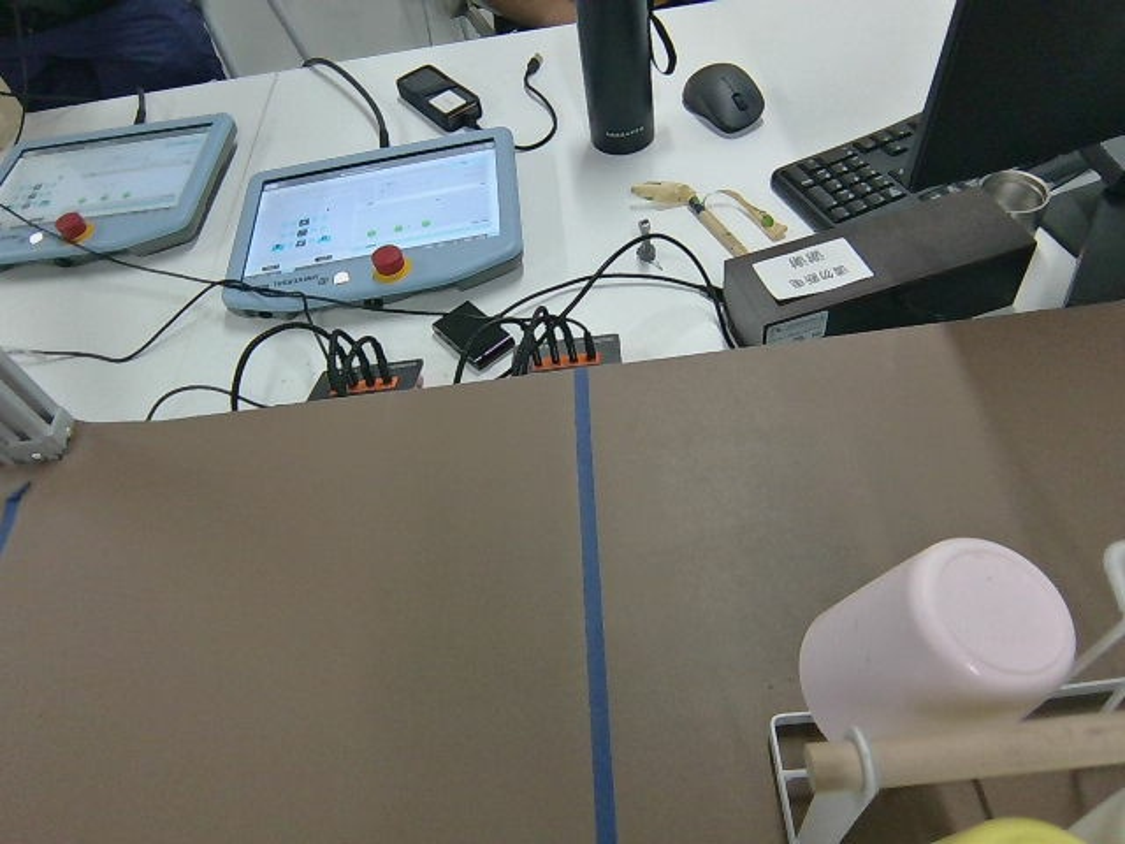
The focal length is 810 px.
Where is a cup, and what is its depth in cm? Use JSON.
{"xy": [955, 640], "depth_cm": 26.4}
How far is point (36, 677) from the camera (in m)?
0.48
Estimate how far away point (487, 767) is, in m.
0.41
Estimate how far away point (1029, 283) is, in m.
0.69
